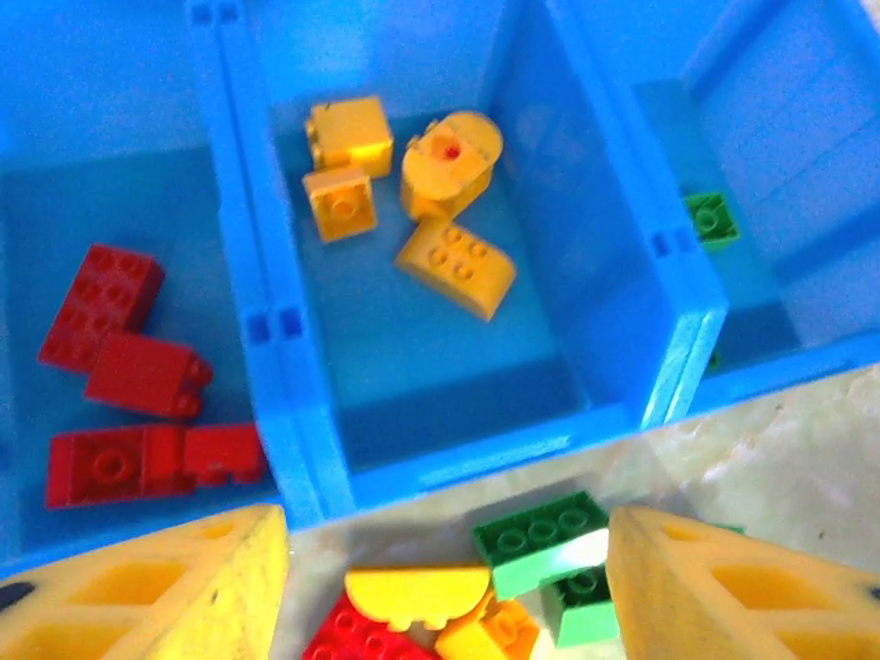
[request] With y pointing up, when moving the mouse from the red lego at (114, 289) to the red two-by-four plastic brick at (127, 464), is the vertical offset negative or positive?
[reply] negative
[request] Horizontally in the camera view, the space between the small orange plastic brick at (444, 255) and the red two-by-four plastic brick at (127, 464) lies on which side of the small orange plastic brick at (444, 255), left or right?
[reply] left
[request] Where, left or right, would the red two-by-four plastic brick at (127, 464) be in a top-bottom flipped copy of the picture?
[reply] left
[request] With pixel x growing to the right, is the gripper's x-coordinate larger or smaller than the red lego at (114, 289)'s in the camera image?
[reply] larger
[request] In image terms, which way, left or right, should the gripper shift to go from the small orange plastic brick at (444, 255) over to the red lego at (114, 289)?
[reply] left
